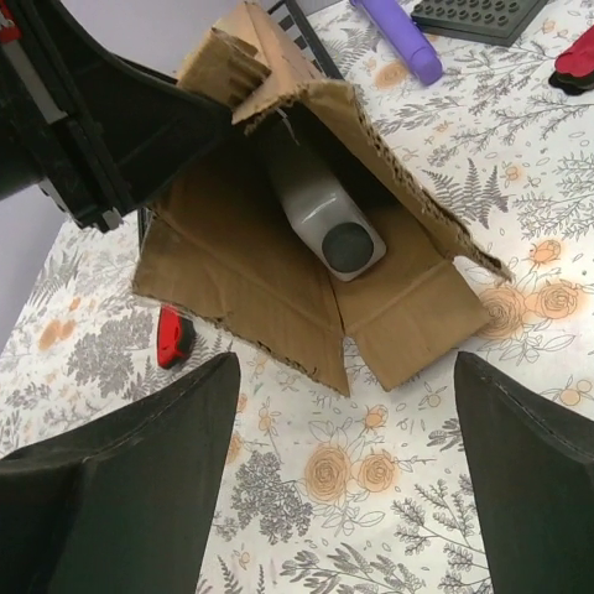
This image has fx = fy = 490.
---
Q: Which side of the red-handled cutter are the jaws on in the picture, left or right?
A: right
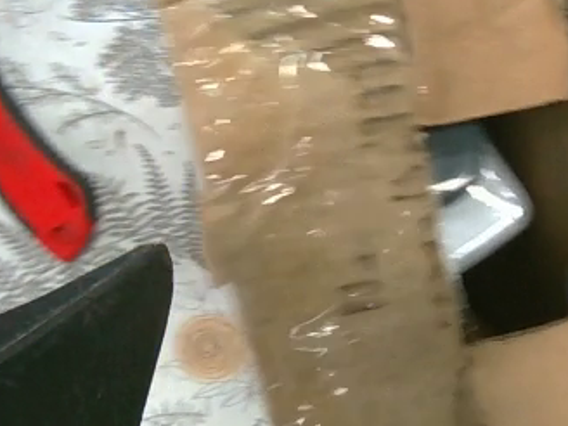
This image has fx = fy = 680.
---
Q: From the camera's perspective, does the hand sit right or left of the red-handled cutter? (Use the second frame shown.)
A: right
